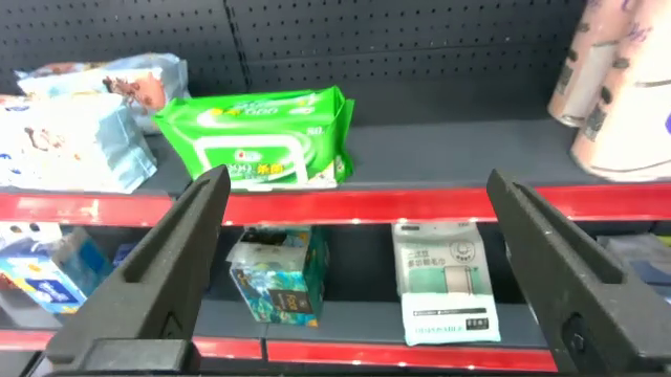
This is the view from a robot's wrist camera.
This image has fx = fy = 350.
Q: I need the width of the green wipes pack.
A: Just about 0.109 m.
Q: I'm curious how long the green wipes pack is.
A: Roughly 0.185 m.
